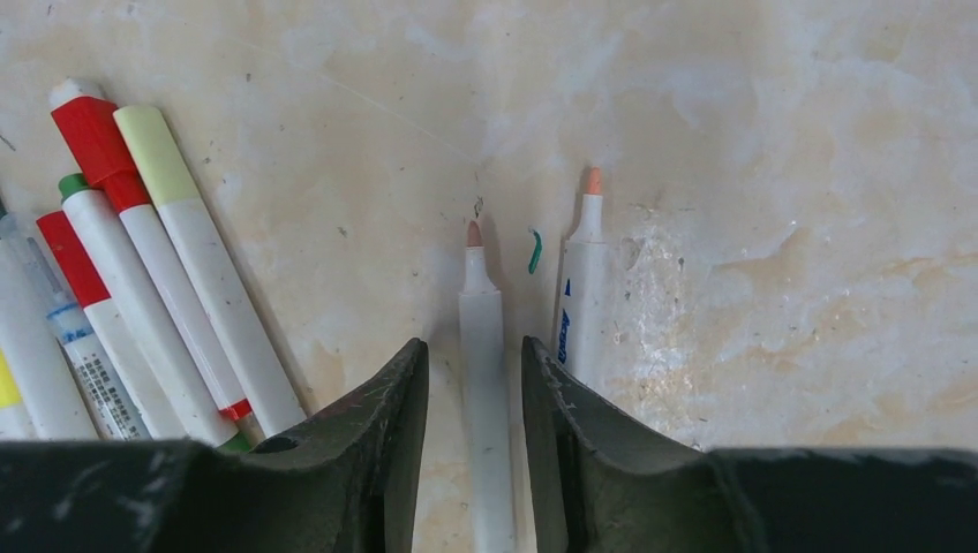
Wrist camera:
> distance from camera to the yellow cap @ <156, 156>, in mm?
The camera is 147 millimetres from the yellow cap @ <156, 156>.
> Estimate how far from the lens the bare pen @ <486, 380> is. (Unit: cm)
About 15.1 centimetres.
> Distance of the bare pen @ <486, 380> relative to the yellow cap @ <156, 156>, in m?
roughly 0.119 metres
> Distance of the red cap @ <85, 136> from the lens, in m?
It's roughly 0.143 metres from the lens.
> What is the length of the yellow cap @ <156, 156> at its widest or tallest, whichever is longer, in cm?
Estimated 3.0 centimetres.
